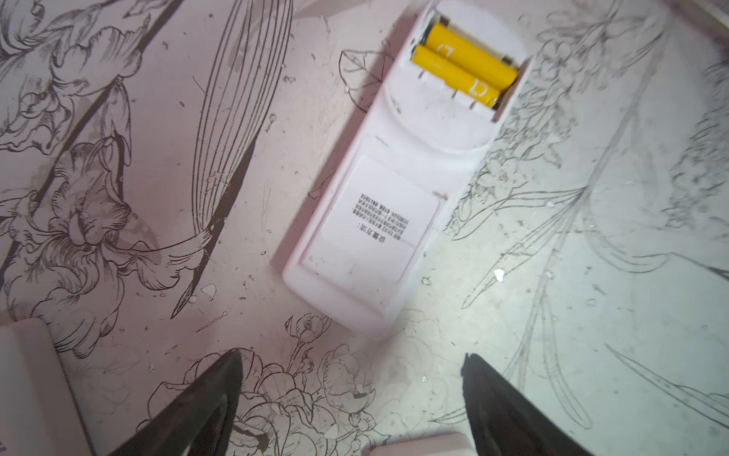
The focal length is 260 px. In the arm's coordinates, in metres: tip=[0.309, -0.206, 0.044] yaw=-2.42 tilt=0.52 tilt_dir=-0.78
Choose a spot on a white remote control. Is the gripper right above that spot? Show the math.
White remote control: pixel (378, 220)
Spot straight below the gripper: (350, 333)
Error right in the image ≈ 0.013 m
Error up in the image ≈ 0.053 m
Image right, in the arm's axes = (cos(yaw), sin(yaw)) = (cos(-2.42), sin(-2.42)) = (-0.751, -0.661)
Image up, in the arm's axes = (-sin(yaw), cos(yaw)) = (0.661, -0.751)
Move = error right · image right + error up · image up = 0.013 · (-0.751, -0.661) + 0.053 · (0.661, -0.751) = (0.025, -0.048) m
New position = tip + move = (0.309, -0.206) + (0.025, -0.048) = (0.334, -0.254) m
Distance to move = √(0.025² + (-0.048)²) = 0.054 m
Lined up (within 0.02 m)? 0.054 ≥ 0.02, so no
